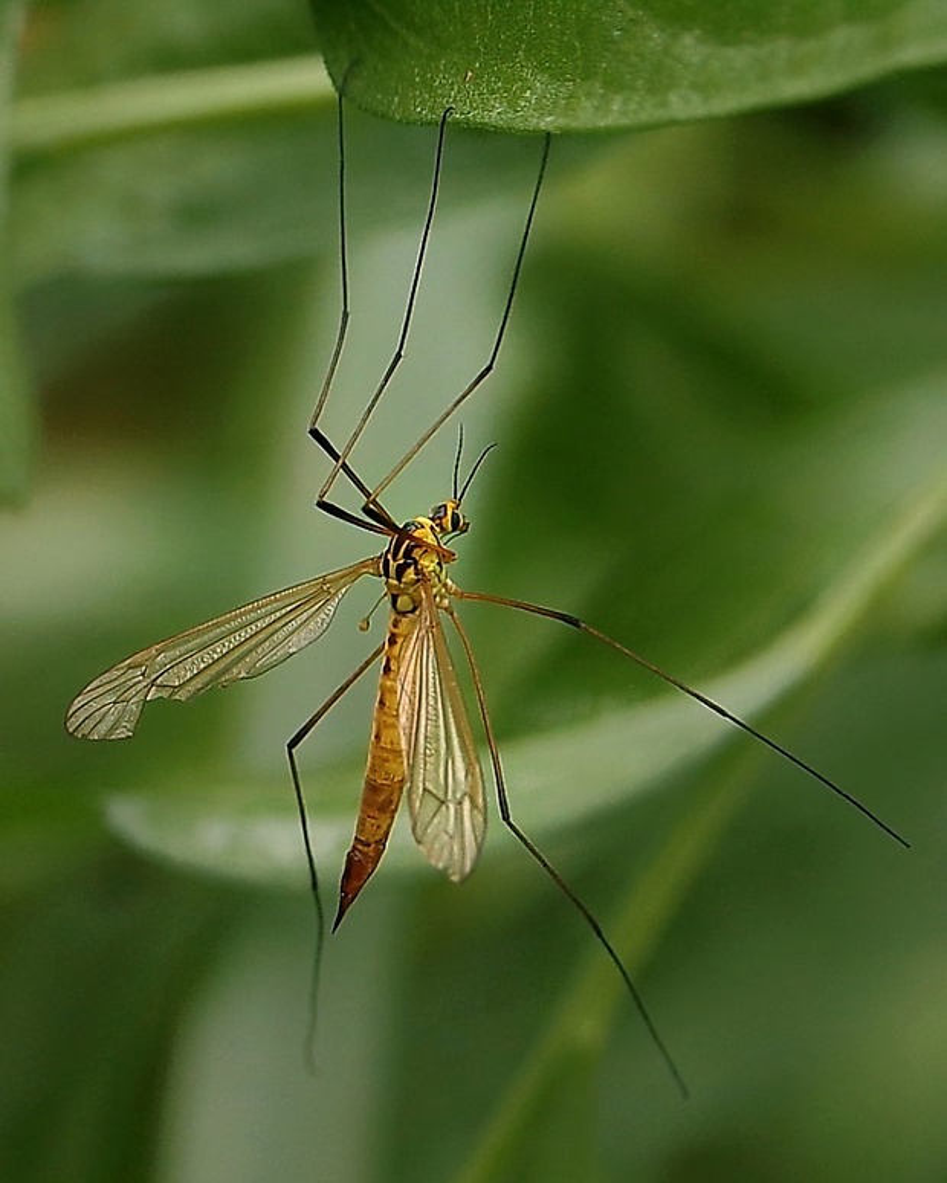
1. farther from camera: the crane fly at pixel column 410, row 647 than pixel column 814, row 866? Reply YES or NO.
NO.
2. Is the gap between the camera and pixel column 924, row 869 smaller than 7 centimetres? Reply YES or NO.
NO.
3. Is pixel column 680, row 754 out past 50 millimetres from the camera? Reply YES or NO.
YES.
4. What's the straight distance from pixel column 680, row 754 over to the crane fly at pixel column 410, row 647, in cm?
1.7 centimetres.
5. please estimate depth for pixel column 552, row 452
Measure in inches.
6.3 inches.
